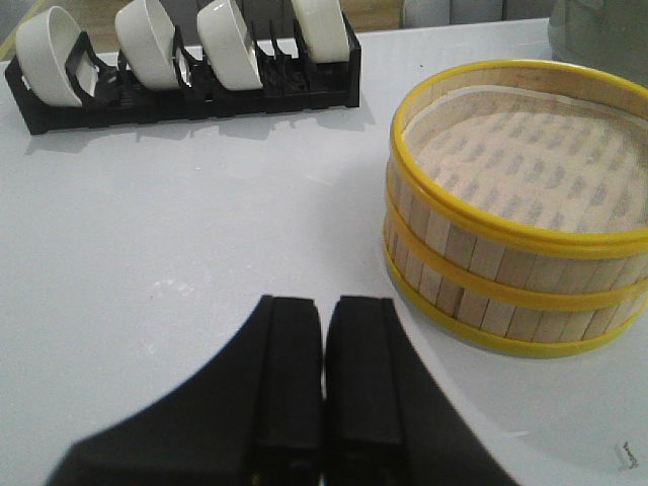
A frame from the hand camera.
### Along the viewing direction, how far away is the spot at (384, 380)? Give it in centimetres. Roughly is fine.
It's roughly 8 centimetres from the lens.

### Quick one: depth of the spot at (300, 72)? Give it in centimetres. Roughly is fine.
The depth is 68 centimetres.

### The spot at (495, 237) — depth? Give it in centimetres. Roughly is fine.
Approximately 30 centimetres.

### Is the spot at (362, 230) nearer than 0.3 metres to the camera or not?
No.

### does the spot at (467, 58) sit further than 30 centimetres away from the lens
Yes.

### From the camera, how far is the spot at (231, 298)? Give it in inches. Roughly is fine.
16 inches from the camera.

